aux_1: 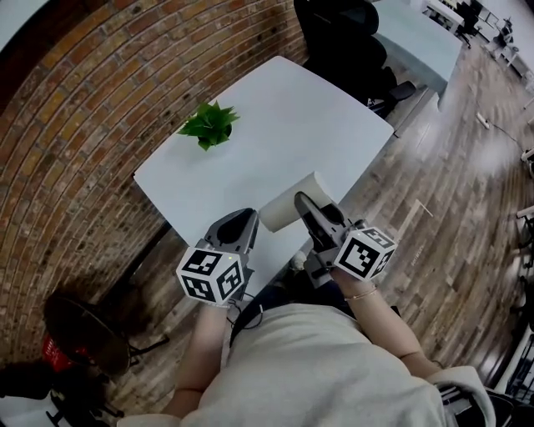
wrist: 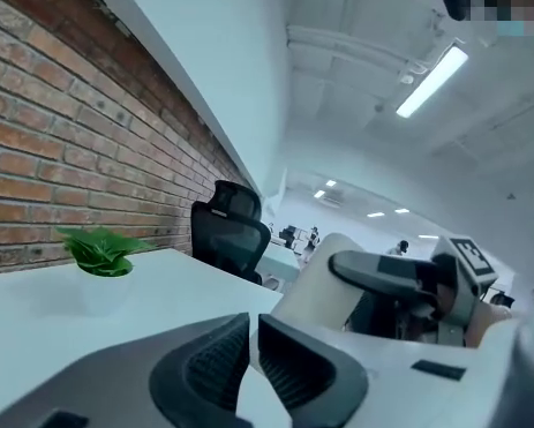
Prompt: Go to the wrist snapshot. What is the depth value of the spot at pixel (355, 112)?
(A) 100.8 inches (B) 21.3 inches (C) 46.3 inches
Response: A

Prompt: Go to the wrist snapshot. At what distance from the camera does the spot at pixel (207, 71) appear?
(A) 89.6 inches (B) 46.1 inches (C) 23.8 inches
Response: C

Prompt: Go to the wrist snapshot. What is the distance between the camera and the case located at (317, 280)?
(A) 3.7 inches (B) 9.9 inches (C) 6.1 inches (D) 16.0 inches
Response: C

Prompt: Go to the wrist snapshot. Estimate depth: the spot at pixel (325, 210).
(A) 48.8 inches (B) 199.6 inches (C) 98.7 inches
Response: B

